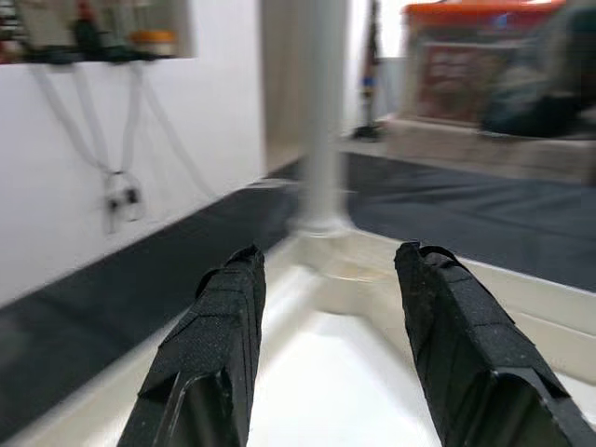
**Question:** Which is further off, the surface at [323, 250] or the surface at [434, 271]?
**Answer:** surface at [323, 250]

**Question:** Along the viewing direction, how far away is the surface at [537, 40] (m)? Leave out the unit.
**Answer:** 0.831

**Question:** What depth would a depth sensor at the camera report for the surface at [412, 27] (m)? Leave out the unit.
**Answer:** 0.949

**Question:** Quick one: depth of the surface at [312, 247] (m)? Leave out the unit.
**Answer:** 0.311

**Question:** How far off is the surface at [412, 27] from the surface at [292, 289] (m)? Leave out the unit.
**Answer:** 0.895

